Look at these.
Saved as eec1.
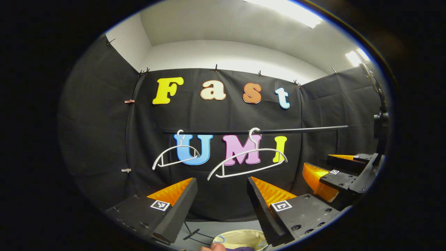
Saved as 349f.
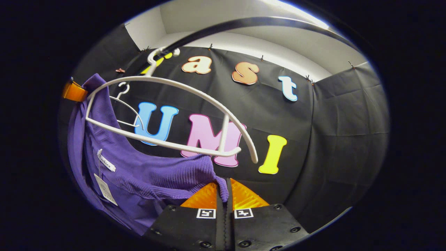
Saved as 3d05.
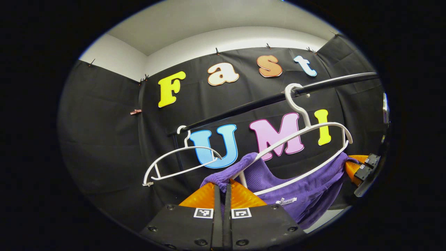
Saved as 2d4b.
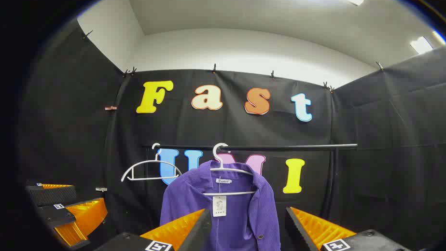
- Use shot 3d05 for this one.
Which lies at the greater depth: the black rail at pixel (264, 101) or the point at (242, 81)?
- the point at (242, 81)
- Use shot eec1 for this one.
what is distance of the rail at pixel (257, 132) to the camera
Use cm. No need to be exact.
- around 40 cm
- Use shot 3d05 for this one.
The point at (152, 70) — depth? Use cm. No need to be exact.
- around 122 cm
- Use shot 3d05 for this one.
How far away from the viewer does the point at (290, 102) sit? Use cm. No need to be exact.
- around 17 cm
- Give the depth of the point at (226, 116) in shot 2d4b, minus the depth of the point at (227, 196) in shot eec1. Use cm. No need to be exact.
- 28 cm
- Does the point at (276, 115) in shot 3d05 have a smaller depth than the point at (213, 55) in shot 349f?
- yes
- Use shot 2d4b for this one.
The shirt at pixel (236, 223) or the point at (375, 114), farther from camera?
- the point at (375, 114)
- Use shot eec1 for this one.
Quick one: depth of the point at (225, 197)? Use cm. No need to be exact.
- around 85 cm
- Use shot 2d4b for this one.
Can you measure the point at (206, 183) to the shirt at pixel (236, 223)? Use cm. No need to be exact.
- around 23 cm
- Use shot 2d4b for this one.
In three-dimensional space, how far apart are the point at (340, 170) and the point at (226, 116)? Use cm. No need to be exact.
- around 105 cm
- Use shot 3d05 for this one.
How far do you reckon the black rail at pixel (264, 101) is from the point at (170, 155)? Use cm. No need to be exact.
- around 82 cm
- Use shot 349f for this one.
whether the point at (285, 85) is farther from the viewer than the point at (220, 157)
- yes
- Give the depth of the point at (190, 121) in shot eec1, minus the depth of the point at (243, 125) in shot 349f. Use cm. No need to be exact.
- 25 cm
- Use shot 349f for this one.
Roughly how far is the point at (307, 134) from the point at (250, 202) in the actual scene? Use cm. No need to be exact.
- around 97 cm
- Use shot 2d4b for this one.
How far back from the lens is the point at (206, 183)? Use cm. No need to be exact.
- around 43 cm
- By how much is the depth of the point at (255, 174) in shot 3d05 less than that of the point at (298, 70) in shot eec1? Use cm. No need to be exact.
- 135 cm
